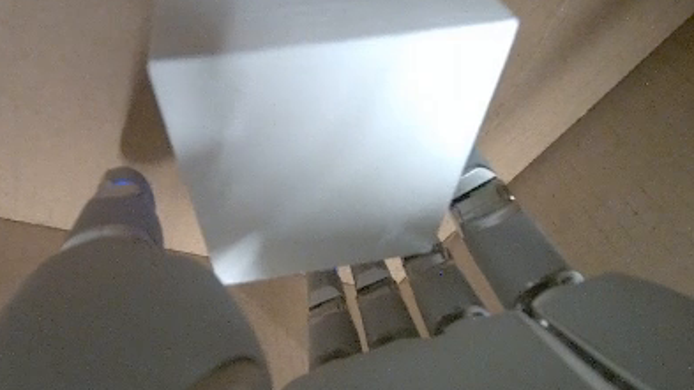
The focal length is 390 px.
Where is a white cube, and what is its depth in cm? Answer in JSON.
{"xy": [327, 89], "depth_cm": 7.8}
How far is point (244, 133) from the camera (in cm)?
8.3
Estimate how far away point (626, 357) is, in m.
0.063
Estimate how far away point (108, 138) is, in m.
0.158
